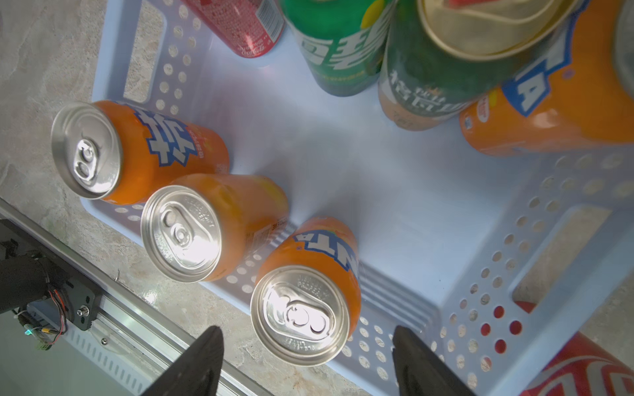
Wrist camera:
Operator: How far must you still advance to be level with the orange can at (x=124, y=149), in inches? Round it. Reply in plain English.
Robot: The remaining forward travel before the fingers are even with the orange can at (x=124, y=149) is 3 in.
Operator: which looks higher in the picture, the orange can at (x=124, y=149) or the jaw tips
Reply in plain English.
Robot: The orange can at (x=124, y=149) is higher in the picture.
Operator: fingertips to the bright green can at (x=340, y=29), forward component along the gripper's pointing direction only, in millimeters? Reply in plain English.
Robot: Looking down the gripper's axis, the fingertips are behind the bright green can at (x=340, y=29) by 68 mm.
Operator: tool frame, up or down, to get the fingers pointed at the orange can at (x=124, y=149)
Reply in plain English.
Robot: To aim directly at the orange can at (x=124, y=149), the end effector must shift, in its own frame, up.
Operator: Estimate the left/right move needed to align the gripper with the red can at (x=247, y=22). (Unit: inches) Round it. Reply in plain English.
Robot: The arm's lateral step to align the jaws with the red can at (x=247, y=22) is 2 in left.
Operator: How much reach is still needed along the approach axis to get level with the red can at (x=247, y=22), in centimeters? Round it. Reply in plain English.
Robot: In the pointing direction, the distance still to close between the jaws and the red can at (x=247, y=22) is 15 cm.
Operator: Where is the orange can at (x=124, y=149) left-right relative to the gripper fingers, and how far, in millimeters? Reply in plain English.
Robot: The arm's lateral step to align the jaws with the orange can at (x=124, y=149) is 111 mm left.
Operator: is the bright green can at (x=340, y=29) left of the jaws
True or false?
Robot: false
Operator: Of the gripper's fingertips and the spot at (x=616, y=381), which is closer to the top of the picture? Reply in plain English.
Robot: The gripper's fingertips are closer to the top edge than the spot at (x=616, y=381).
